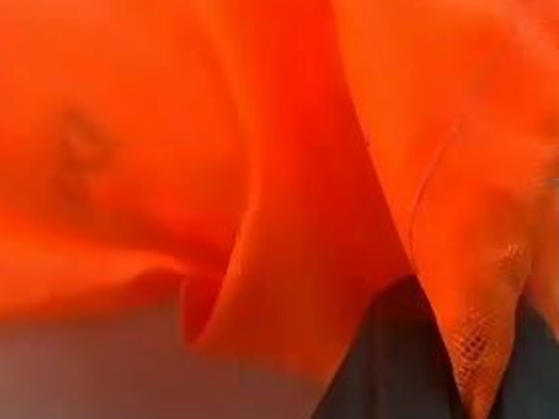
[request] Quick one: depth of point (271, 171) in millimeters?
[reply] That's 97 mm.
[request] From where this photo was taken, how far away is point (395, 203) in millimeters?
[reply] Roughly 81 mm from the viewpoint.
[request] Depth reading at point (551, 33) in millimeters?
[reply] Looks like 92 mm.
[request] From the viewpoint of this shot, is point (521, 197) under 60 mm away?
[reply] no
